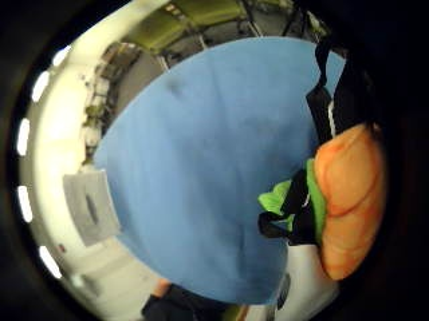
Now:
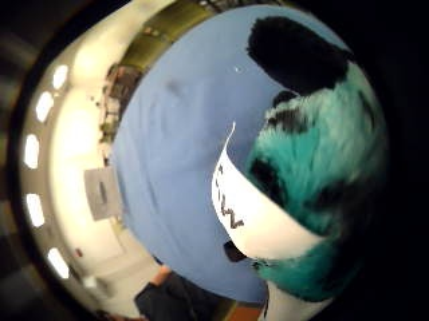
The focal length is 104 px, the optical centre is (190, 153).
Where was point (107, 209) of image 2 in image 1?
[100, 231]
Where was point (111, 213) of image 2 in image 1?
[105, 235]
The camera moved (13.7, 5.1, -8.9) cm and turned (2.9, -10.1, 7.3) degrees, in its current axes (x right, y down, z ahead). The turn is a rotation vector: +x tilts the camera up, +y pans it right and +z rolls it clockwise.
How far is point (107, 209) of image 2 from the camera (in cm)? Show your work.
Same point in image 1: (100, 231)
Lens distortion: too large to triangulate
Estimated depth: about 32.2 cm
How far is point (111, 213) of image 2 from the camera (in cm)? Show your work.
Same point in image 1: (105, 235)
Lens distortion: too large to triangulate
Estimated depth: about 32.8 cm
